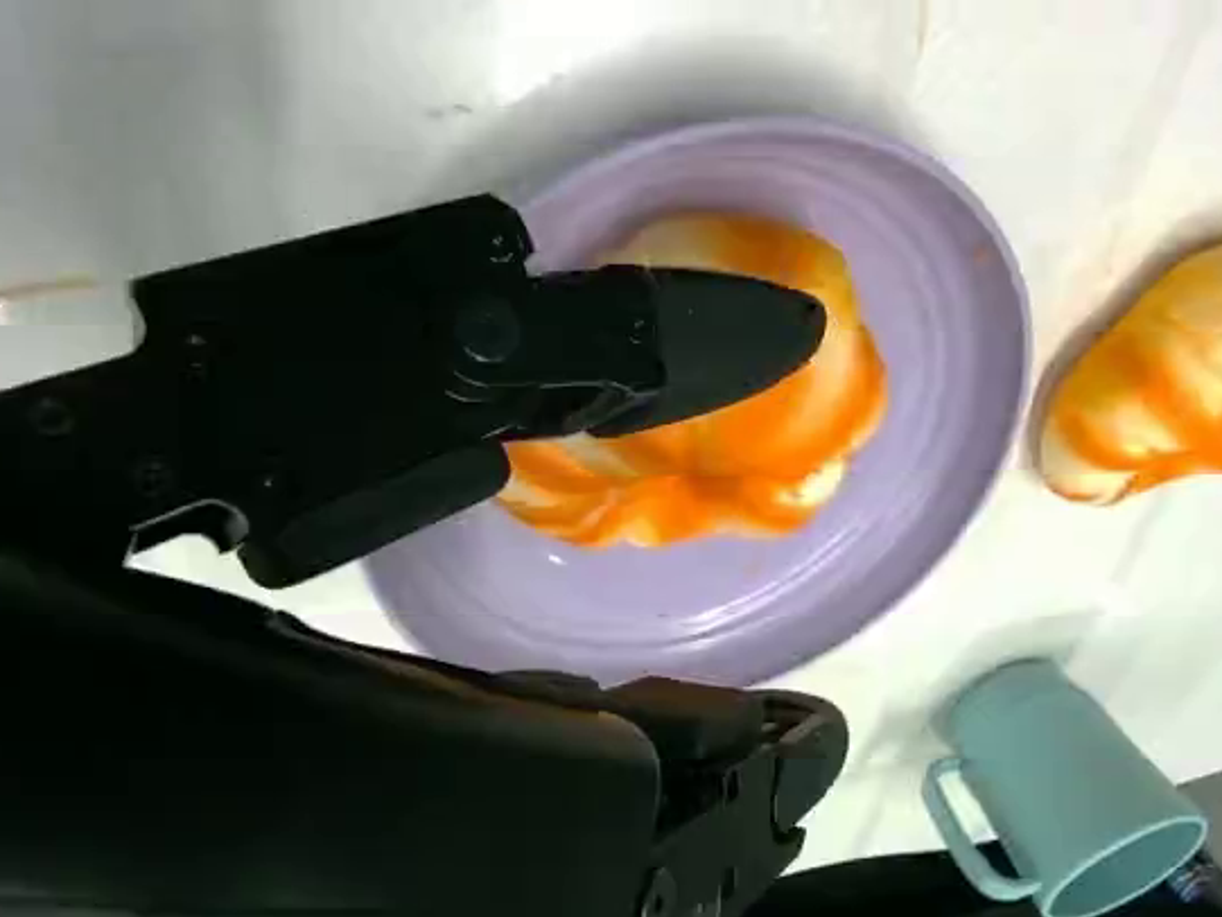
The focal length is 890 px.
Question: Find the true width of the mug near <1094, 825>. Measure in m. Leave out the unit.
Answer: 0.116

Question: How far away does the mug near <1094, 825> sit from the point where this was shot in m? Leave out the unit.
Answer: 0.362

